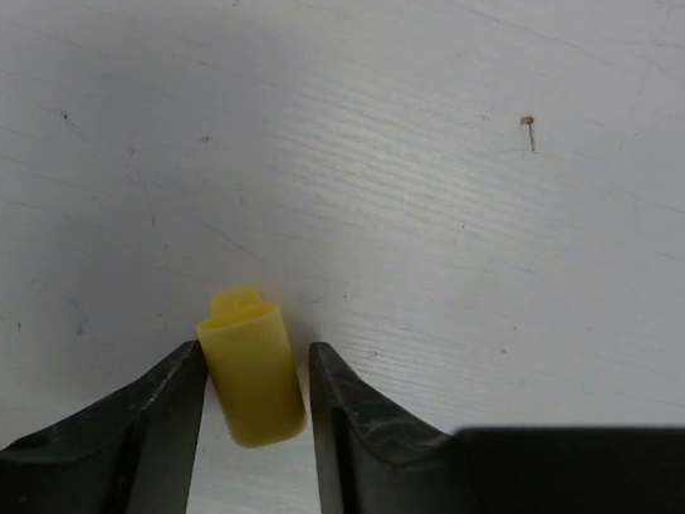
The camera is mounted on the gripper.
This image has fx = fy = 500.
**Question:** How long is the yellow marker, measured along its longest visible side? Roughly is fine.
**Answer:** 2 inches

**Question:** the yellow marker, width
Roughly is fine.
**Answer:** 1 inch

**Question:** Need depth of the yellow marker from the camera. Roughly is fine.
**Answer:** 5 inches

